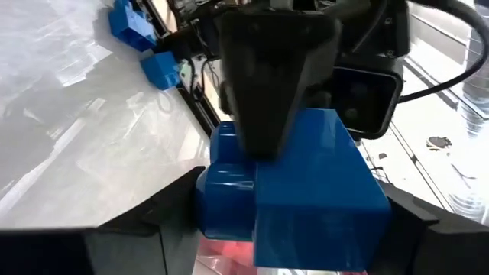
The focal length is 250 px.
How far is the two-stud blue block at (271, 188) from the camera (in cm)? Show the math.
Actual size ≈ 5.6 cm
Edges: (197, 186), (382, 191)
Size in pixels = sqrt((382 - 197)^2 + (191 - 186)^2) = 185 px
Depth = focal length * actual size / size in pixels = 250 * 5.6 / 185 = 7.6 cm
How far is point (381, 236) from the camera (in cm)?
7.1
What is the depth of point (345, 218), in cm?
6.9
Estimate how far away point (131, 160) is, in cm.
32.7
